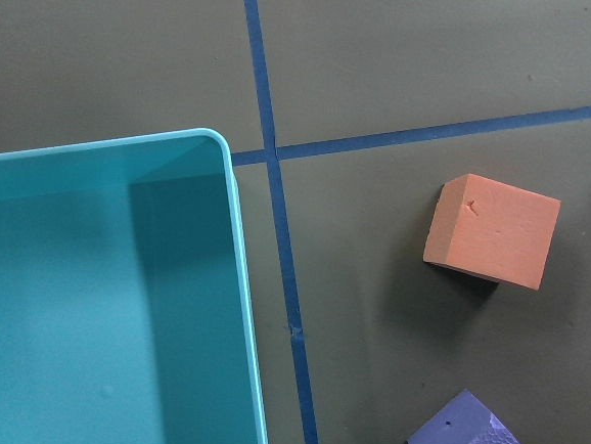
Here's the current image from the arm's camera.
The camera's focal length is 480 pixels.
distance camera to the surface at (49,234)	360 mm
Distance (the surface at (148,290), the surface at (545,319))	302 mm
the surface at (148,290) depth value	359 mm
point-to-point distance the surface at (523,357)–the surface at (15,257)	389 mm
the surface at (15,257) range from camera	359 mm
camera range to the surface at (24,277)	359 mm
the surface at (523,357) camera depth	360 mm
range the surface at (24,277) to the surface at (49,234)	37 mm
